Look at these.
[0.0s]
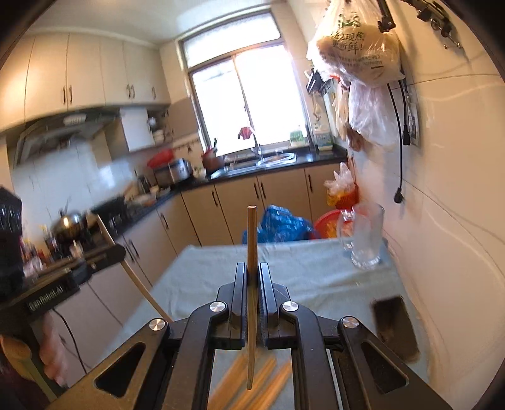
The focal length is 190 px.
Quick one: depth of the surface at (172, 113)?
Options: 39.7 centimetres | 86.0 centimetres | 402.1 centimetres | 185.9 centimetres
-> 185.9 centimetres
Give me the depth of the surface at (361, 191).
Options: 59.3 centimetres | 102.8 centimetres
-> 102.8 centimetres
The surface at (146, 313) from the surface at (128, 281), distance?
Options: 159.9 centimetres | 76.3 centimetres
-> 76.3 centimetres
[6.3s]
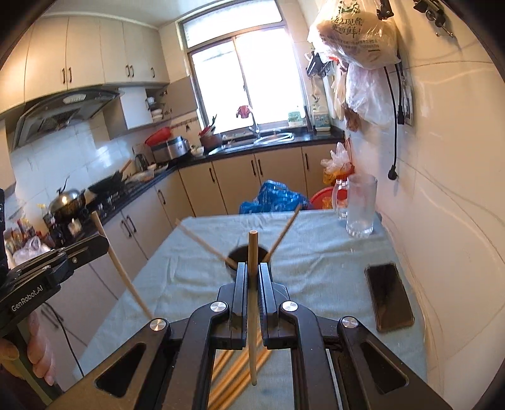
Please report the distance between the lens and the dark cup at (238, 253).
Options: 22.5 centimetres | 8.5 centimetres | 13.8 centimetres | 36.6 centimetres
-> 36.6 centimetres
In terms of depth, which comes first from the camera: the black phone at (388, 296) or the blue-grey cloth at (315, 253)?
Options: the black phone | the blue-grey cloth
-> the black phone
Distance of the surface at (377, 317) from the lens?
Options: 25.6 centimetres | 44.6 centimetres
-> 25.6 centimetres
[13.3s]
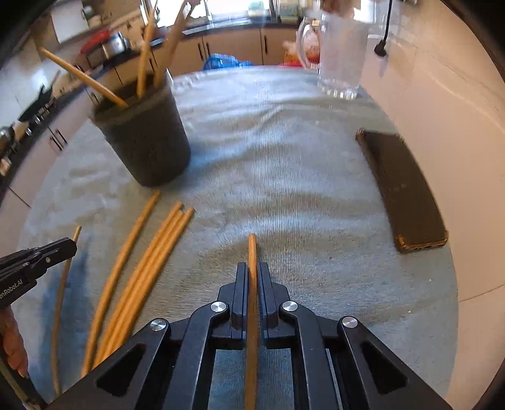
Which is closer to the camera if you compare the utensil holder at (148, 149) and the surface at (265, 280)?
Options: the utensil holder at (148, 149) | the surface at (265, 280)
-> the surface at (265, 280)
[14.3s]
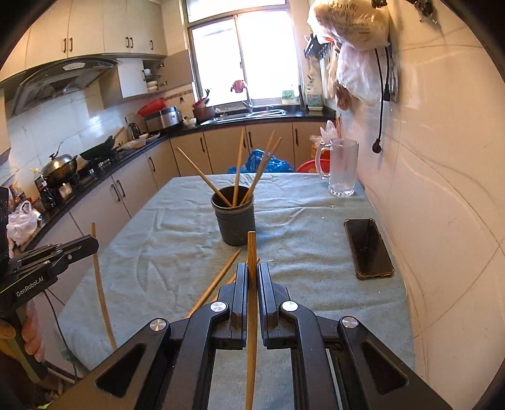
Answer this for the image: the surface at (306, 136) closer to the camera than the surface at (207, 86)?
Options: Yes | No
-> Yes
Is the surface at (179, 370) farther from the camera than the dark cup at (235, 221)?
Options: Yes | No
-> No
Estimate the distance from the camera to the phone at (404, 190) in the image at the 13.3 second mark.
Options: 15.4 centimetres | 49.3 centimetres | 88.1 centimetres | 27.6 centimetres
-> 15.4 centimetres
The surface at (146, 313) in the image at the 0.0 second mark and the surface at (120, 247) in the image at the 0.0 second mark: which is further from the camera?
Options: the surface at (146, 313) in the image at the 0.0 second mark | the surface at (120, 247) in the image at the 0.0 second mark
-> the surface at (146, 313) in the image at the 0.0 second mark
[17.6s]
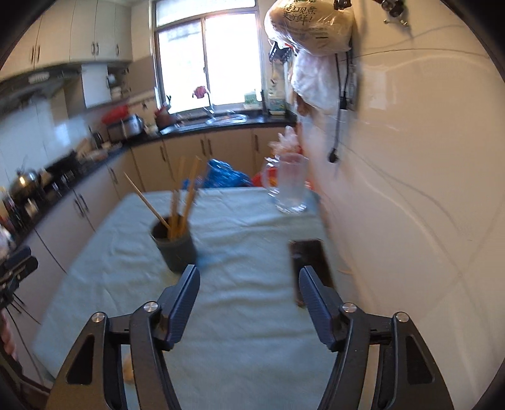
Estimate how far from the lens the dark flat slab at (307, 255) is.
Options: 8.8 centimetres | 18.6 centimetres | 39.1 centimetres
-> 39.1 centimetres
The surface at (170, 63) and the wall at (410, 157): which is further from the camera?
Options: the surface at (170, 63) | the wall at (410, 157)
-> the surface at (170, 63)
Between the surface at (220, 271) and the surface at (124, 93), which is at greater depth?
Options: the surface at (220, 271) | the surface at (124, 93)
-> the surface at (124, 93)
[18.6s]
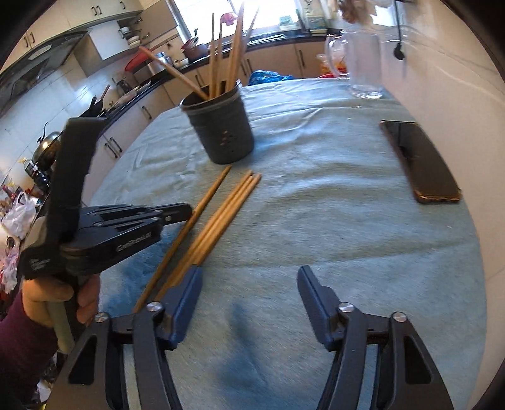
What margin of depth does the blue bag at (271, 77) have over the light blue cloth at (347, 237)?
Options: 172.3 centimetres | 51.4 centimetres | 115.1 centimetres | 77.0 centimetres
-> 51.4 centimetres
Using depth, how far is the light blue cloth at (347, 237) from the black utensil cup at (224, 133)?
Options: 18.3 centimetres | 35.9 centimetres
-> 18.3 centimetres
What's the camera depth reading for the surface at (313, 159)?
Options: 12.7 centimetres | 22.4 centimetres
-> 22.4 centimetres
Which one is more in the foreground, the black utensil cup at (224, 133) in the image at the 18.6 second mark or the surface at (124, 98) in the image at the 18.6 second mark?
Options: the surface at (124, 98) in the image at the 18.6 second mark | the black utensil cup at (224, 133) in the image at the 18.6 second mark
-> the black utensil cup at (224, 133) in the image at the 18.6 second mark
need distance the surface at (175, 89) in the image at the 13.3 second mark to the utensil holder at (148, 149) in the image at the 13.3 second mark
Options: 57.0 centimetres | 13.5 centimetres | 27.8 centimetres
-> 27.8 centimetres
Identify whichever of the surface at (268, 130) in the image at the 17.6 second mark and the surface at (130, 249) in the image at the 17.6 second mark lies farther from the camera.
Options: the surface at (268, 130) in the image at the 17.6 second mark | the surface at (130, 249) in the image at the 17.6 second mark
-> the surface at (268, 130) in the image at the 17.6 second mark
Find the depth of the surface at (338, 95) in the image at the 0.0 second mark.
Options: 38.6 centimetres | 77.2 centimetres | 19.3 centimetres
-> 77.2 centimetres
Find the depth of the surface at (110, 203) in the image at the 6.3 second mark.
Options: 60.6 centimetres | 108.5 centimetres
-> 108.5 centimetres
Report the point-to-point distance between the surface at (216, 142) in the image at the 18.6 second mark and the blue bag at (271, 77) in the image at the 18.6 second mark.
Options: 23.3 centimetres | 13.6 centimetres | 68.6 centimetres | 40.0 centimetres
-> 68.6 centimetres
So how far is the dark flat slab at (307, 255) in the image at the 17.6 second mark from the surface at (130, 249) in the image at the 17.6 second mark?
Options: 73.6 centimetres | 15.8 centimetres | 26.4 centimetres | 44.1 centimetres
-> 44.1 centimetres
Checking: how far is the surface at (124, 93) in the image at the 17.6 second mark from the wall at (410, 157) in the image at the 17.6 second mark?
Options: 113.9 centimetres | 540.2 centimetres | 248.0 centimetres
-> 248.0 centimetres
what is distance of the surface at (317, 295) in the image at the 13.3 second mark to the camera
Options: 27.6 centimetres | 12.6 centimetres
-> 12.6 centimetres
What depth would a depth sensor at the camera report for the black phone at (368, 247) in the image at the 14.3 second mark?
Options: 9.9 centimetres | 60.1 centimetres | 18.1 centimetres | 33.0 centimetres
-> 33.0 centimetres
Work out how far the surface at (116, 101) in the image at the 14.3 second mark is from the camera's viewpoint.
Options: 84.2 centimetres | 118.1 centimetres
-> 118.1 centimetres
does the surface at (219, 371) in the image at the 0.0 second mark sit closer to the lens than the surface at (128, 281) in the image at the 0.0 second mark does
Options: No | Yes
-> Yes
